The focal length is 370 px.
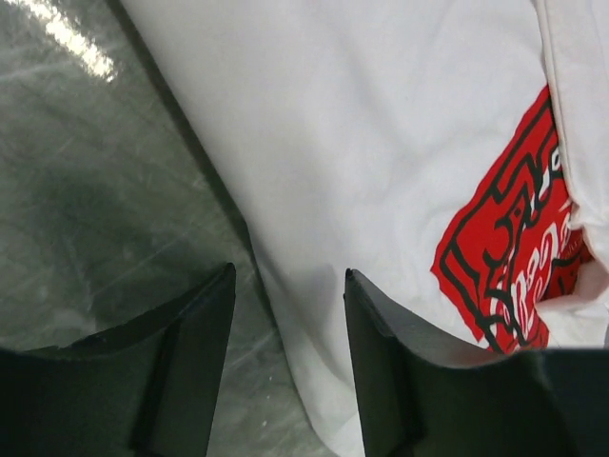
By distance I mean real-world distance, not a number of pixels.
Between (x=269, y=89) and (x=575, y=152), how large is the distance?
281 mm

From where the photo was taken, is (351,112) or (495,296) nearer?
(351,112)

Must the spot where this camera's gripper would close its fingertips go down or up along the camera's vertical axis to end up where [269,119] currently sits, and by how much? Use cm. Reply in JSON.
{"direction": "up", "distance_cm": 6.1}

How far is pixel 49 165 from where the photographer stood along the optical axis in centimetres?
10.9

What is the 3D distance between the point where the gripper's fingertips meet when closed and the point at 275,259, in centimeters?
1.4

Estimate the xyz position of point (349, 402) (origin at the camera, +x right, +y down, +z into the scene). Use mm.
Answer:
(27, 101, 218)

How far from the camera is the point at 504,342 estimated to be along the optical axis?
0.302 metres

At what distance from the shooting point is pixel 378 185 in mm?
188

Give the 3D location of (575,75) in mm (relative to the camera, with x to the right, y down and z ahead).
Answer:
(195, -111, 264)

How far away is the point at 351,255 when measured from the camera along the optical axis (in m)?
0.189

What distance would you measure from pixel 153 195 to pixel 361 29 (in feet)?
0.360

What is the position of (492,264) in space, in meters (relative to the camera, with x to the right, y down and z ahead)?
(0.140, 0.025, 0.275)

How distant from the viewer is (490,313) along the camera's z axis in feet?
0.931

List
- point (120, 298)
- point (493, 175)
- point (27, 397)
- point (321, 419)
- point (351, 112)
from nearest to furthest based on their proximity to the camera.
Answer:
point (27, 397), point (120, 298), point (351, 112), point (321, 419), point (493, 175)

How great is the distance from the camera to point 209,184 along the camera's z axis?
138 mm

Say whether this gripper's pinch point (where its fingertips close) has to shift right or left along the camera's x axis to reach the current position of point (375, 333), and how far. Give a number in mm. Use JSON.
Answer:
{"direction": "right", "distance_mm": 22}

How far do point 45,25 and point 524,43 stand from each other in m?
0.252

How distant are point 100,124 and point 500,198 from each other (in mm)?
247

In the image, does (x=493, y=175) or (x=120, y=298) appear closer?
(x=120, y=298)

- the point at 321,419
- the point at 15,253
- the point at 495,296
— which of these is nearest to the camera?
the point at 15,253

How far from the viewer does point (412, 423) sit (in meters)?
0.061

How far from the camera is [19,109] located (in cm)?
10.2

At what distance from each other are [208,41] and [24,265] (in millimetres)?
92

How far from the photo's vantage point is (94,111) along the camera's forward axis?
0.111m

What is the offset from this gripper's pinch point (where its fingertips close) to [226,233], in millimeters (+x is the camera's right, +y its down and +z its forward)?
(-24, -17, -2)

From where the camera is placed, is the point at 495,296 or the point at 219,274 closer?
the point at 219,274

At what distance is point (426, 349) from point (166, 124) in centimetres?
10.5
